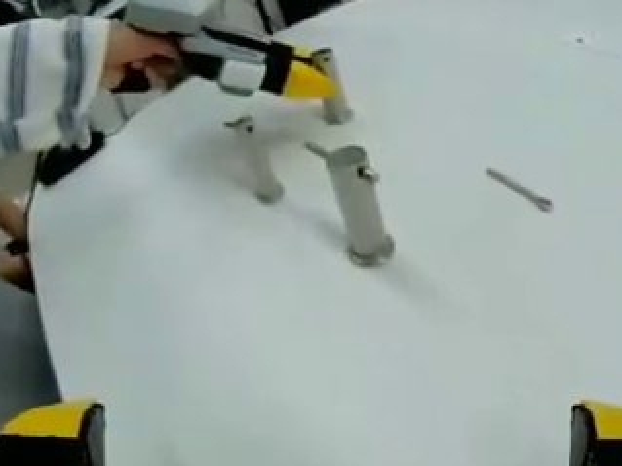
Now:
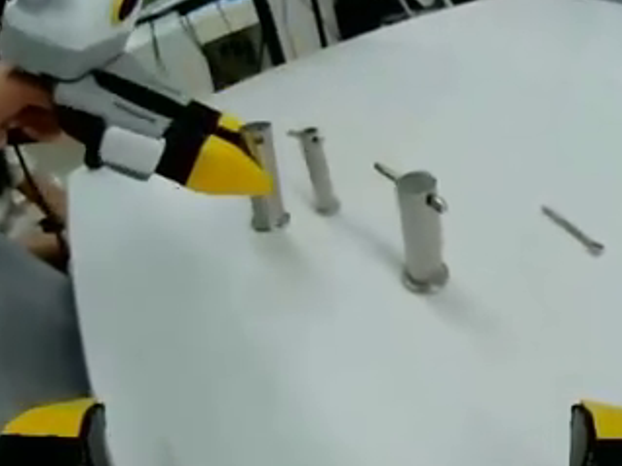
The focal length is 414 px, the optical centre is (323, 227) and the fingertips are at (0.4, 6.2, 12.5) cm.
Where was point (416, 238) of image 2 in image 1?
[354, 212]
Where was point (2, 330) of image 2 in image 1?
out of view
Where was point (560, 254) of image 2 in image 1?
[507, 215]
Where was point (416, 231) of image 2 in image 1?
[353, 204]
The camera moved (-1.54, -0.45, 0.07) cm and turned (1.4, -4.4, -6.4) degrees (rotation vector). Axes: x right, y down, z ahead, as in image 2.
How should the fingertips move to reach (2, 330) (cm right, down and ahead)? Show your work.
In image 1: out of view, so can't triangulate
Estimated depth: about 21.1 cm
Right of the camera: about -21.6 cm
Down from the camera: about 7.0 cm
From the fingertips = (right, down, depth) - fingertips = (-21.6, 7.0, 21.1) - (0.4, 6.2, 12.5) = (-22.0, 0.8, 8.6) cm
Is that point where the fingertips would close? no
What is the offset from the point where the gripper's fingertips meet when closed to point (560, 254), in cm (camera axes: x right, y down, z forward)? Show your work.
In image 1: (507, 215)
Lens distortion: too large to triangulate
Estimated depth: about 21.5 cm
Right of the camera: about 14.0 cm
Down from the camera: about 1.6 cm
From the fingertips = (right, down, depth) - fingertips = (14.0, 1.6, 21.5) - (0.4, 6.2, 12.5) = (13.6, -4.6, 9.0) cm
Is that point where the fingertips would close? no
